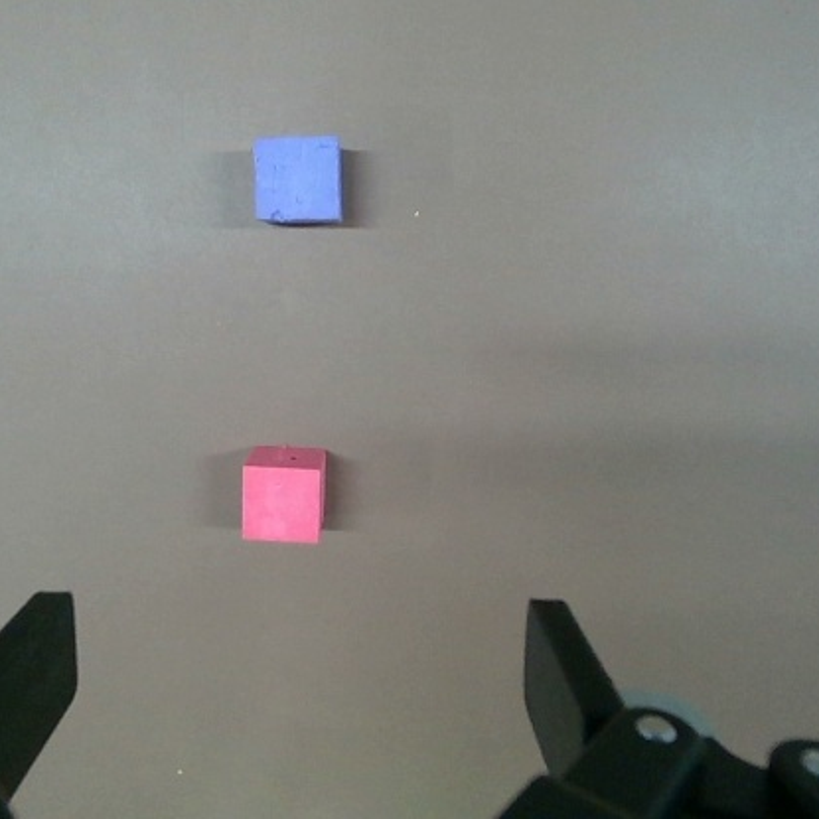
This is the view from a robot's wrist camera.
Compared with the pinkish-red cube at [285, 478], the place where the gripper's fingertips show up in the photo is lower.
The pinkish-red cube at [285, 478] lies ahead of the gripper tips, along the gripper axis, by 415 mm.
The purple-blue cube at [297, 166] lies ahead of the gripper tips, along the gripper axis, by 405 mm.
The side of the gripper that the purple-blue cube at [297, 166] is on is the left.
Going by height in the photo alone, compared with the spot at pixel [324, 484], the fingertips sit lower.
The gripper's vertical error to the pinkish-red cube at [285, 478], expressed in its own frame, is 70 mm down.
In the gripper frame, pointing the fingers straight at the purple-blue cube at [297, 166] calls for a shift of 28 mm to the left and 163 mm up.
